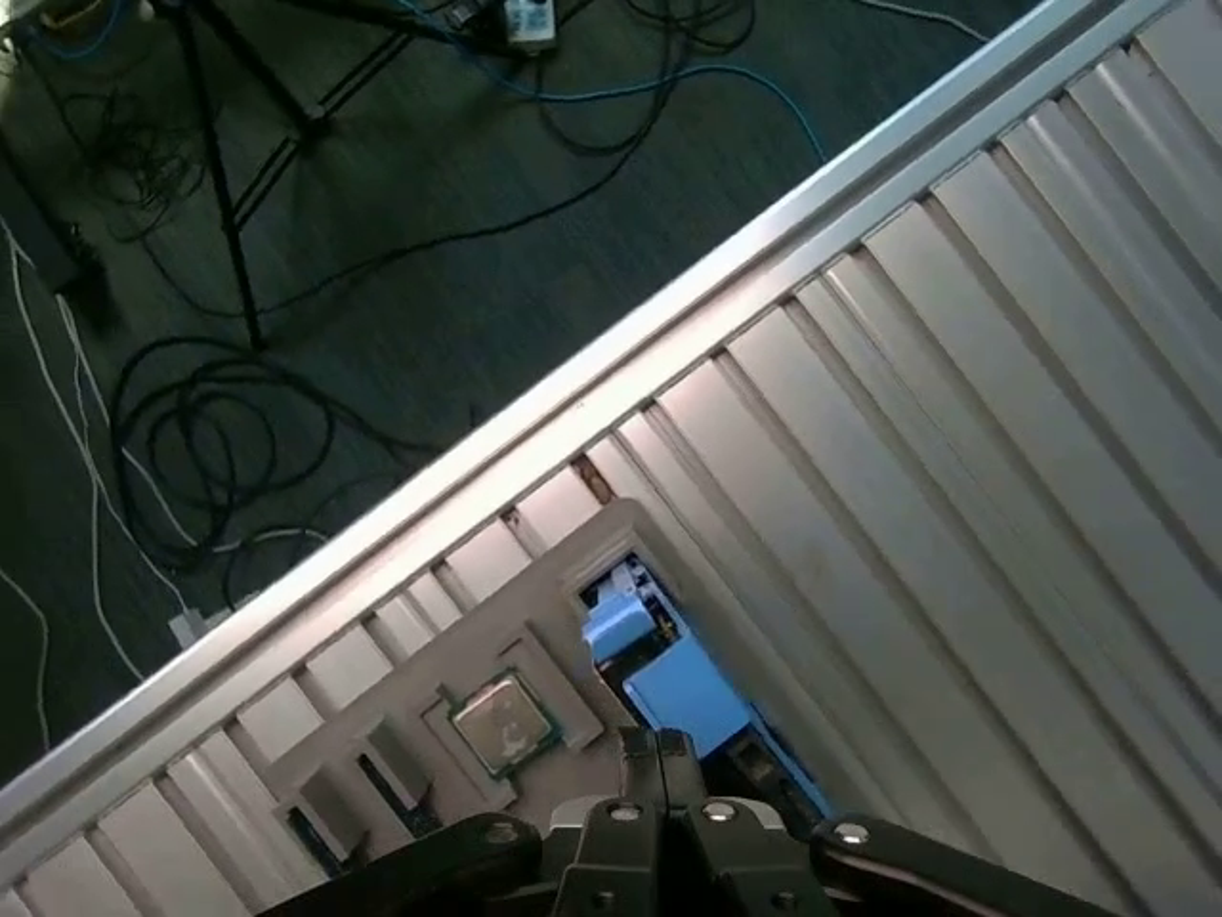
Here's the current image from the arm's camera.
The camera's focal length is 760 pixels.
[request] Ignore everything else; how wide is the processor chip?
[reply] 3.4 centimeters
[request] What's the camera's distance to the processor chip?
[reply] 32.2 centimeters
